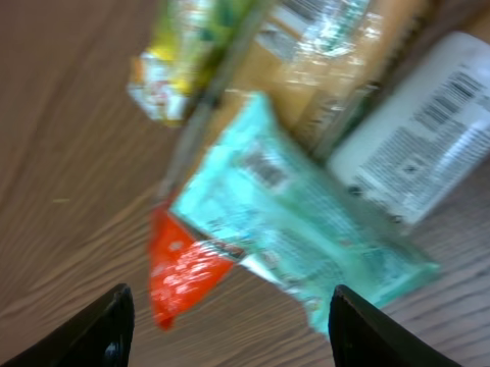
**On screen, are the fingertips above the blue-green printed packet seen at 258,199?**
no

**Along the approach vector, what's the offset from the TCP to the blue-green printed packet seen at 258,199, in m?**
0.080 m

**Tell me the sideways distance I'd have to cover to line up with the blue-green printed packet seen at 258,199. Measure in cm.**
right 1.4 cm

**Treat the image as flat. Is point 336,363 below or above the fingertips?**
below

